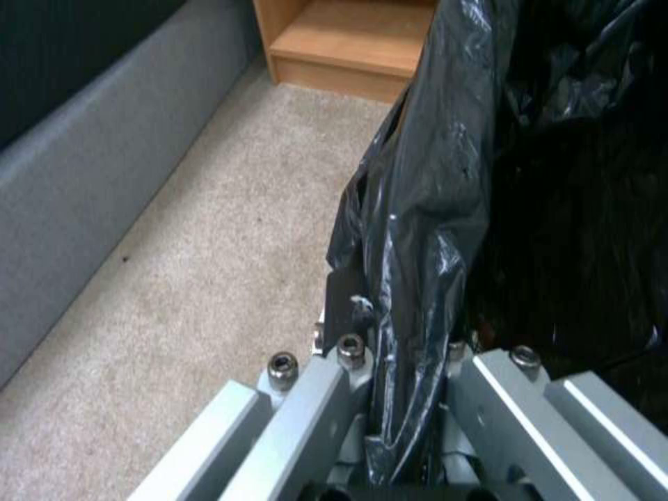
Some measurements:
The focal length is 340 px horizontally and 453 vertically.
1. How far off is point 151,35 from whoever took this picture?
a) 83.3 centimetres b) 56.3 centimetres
b
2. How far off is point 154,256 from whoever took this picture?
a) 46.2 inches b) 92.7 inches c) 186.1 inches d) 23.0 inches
d
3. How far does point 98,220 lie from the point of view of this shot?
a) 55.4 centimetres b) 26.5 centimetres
a
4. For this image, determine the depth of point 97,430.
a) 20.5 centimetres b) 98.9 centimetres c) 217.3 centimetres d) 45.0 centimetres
d
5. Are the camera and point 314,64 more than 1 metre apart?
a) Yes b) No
b
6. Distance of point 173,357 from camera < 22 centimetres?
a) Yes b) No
b
